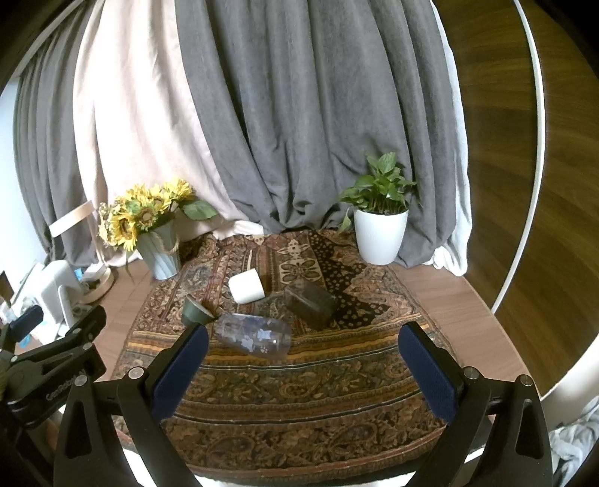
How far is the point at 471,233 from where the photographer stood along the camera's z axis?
46.3 cm

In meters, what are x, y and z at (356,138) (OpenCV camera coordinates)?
(0.138, -0.304, 0.523)

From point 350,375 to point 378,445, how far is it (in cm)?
12.8

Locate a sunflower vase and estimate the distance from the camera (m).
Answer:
[162, 255], 0.549 m

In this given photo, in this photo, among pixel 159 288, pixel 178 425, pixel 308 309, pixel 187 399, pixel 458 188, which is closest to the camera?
pixel 178 425

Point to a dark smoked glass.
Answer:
(309, 304)

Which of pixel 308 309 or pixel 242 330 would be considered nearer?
pixel 242 330

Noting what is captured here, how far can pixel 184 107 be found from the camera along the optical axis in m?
0.50

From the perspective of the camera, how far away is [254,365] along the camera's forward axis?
14.04 inches

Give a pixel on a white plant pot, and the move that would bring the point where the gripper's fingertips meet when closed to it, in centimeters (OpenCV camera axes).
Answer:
(380, 238), offset (18.6, -8.1, 40.0)

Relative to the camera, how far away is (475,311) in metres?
0.40

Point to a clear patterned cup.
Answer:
(254, 334)

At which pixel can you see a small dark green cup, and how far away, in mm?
(197, 311), 404 mm

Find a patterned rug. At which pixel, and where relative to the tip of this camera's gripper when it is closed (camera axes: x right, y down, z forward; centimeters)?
[300, 386], offset (-0.5, 16.5, 19.0)

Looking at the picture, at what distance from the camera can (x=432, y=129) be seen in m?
0.40

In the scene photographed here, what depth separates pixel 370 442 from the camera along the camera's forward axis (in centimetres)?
22.5

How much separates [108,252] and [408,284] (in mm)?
1024

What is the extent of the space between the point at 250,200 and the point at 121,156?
45.6cm

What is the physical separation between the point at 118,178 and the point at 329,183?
66.0 cm

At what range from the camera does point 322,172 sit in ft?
1.81

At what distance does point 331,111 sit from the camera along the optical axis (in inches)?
20.72

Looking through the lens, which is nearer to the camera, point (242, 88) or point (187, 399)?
point (187, 399)

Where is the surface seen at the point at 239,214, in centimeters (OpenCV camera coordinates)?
(-20.2, -13.7, 71.6)
